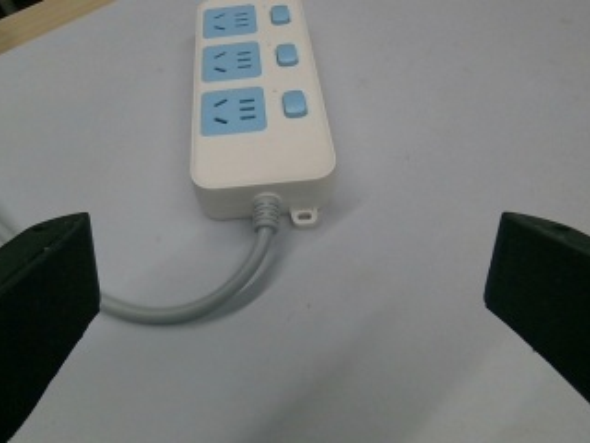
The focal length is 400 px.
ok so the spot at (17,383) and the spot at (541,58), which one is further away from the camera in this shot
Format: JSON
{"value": "spot at (541,58)"}
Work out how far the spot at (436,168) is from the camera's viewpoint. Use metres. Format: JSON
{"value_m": 0.224}
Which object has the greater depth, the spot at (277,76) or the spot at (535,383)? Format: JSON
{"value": "spot at (277,76)"}
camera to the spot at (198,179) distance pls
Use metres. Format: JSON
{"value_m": 0.187}
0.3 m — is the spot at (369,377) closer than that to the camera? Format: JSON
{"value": true}
